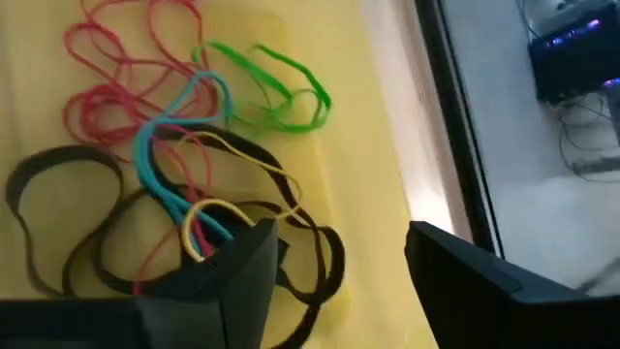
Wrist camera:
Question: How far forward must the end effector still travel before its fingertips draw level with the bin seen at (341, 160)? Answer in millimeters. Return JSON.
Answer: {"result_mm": 130}

